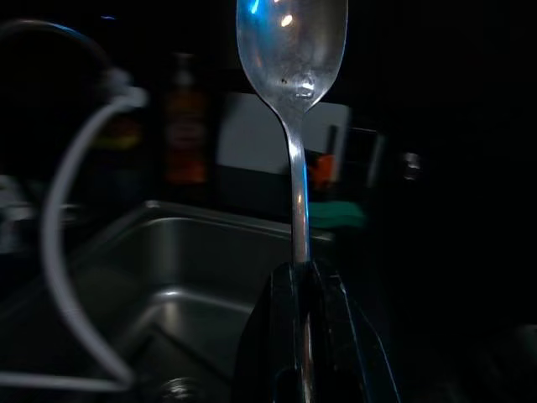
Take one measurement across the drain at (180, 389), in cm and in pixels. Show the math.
Actual size: about 6.6 cm
Opposite edges: (159, 389), (201, 389)
Apparent size = 201 - 159 = 42 px
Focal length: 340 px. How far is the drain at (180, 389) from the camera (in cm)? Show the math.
Distance from the camera = focal length * actual size / apparent size = 340 * 6.6 / 42 = 53.4 cm
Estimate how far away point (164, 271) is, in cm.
69.2
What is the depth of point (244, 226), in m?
0.661
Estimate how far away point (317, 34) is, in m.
0.132
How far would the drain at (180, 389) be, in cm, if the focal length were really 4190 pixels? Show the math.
Distance from the camera = focal length * actual size / apparent size = 4190 * 6.6 / 42 = 658.4 cm
